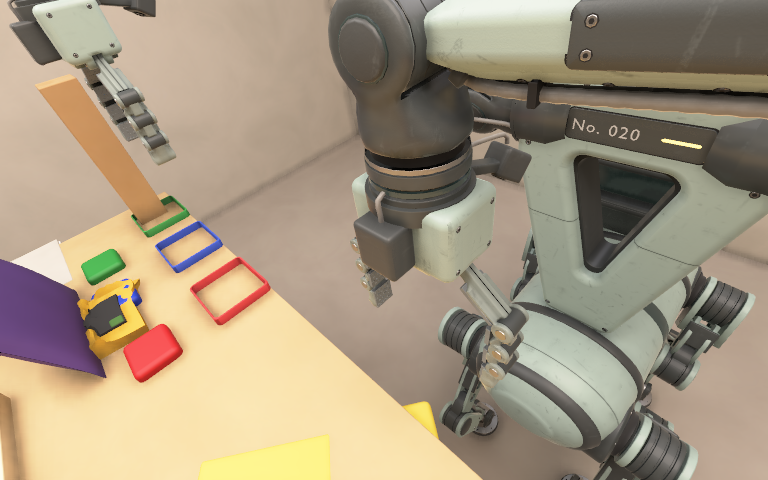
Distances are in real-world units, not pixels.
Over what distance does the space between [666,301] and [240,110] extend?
6.756ft

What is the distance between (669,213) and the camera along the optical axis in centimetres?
42.8

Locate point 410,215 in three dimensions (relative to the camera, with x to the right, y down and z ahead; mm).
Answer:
(15, -14, 203)

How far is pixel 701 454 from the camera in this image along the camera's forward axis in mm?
921

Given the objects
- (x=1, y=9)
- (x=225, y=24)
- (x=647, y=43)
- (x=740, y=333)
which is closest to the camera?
(x=647, y=43)

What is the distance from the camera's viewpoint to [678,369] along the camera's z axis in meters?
0.761

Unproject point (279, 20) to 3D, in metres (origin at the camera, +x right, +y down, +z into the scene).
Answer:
(-0.571, -1.198, 1.970)

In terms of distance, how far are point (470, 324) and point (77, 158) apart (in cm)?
182.9

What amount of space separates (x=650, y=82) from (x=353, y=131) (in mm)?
2640

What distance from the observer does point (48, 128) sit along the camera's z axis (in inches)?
58.69

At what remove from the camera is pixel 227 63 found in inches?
73.64

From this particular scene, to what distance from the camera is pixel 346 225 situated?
1.864 metres

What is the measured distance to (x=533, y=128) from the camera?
476 millimetres

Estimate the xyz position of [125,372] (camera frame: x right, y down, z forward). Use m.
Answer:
(-0.344, 0.176, 0.480)

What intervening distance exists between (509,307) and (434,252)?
0.070 m

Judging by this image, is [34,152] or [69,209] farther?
[69,209]

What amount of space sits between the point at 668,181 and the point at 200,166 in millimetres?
2037

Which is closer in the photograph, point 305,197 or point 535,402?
point 535,402

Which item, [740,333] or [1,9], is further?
[1,9]

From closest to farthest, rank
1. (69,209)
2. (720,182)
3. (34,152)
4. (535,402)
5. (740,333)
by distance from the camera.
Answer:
(720,182) → (535,402) → (740,333) → (34,152) → (69,209)

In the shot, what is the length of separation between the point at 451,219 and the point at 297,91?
7.453ft

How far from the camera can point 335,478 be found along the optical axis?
34.9 centimetres

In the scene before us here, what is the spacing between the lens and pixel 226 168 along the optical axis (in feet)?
6.822
